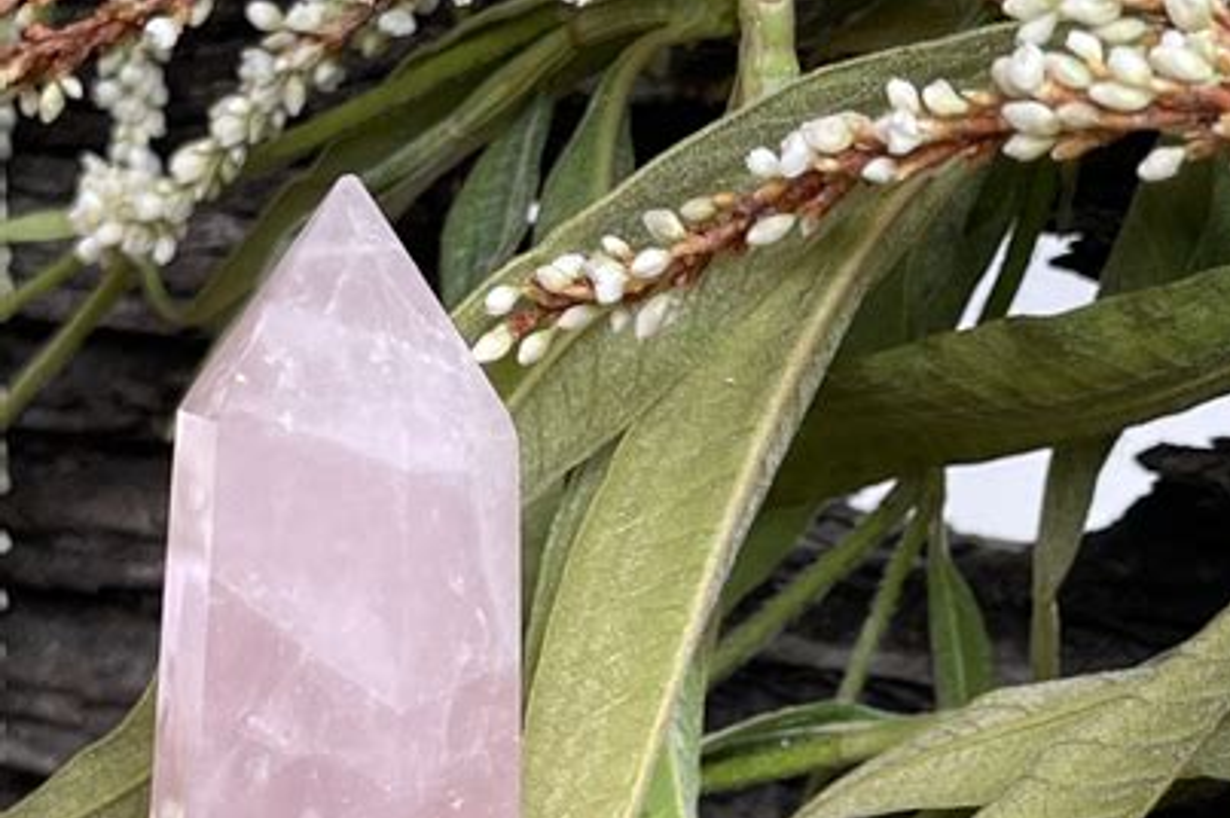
[request] What depth does the camera see the green leaf at <663, 605> at?
A. 29.0 centimetres
B. 13.6 centimetres
[reply] A. 29.0 centimetres
[request] Estimate the plant stem at <886, 599>'s real width, not how big it looks in the image.
[reply] 0.2 centimetres.
[request] How far off is the plant stem at <886, 599> from whoever took this picture?
A. 14.8 centimetres
B. 23.1 centimetres
C. 56.7 centimetres
D. 36.2 centimetres
[reply] D. 36.2 centimetres
